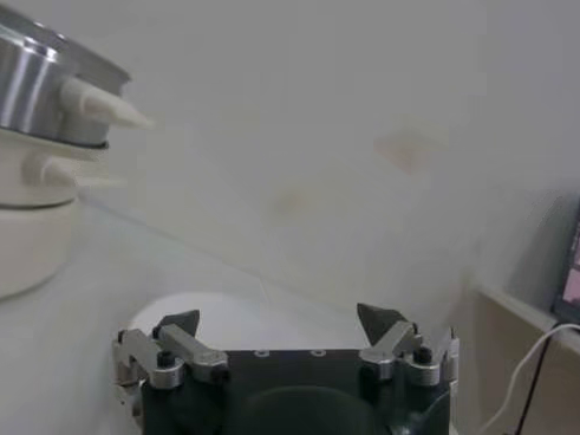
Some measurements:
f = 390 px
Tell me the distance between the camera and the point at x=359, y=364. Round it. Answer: The camera is 0.16 meters from the point at x=359, y=364.
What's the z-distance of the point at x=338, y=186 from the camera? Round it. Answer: Close to 0.70 meters.
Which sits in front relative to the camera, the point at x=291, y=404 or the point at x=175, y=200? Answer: Pretty sure it's the point at x=291, y=404.
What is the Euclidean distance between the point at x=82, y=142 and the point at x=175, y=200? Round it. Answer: It's about 0.35 meters.
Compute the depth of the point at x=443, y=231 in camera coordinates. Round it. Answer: About 0.74 meters.
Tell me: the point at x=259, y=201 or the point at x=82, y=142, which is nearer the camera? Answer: The point at x=82, y=142 is nearer the lens.
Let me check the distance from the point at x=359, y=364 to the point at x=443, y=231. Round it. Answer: I'd say 0.63 meters.
